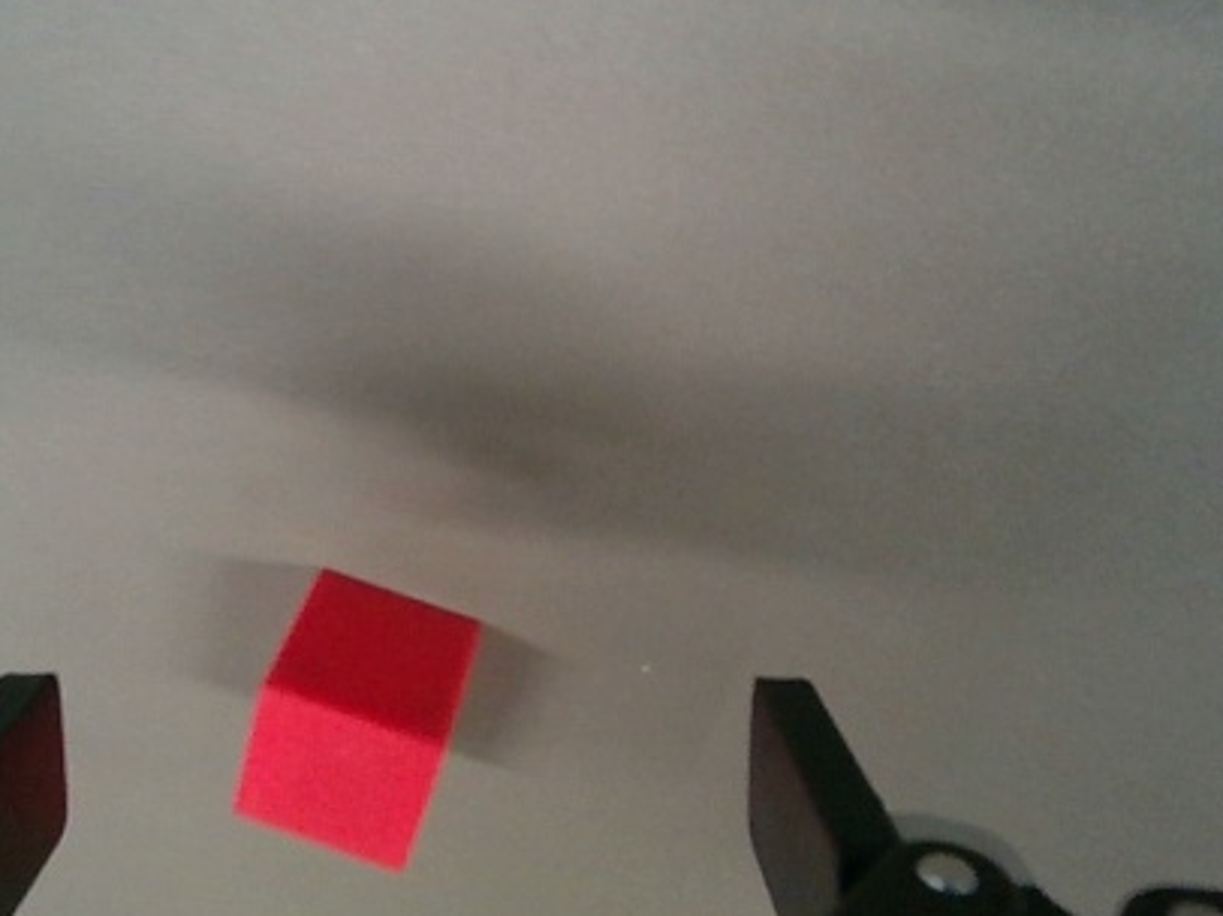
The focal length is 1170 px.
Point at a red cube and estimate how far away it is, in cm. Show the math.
Pixel: (362, 691)
Endpoints: (314, 840), (396, 594)
Size in pixels = √((396 − 314)² + (840 − 594)²) = 259 px
Actual size ≈ 4.7 cm
Distance = focal length × actual size ÷ size in pixels = 1170 × 4.7 ÷ 259 = 21.2 cm
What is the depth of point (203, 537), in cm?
22.9
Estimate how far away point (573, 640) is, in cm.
21.9
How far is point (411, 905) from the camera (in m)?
0.255
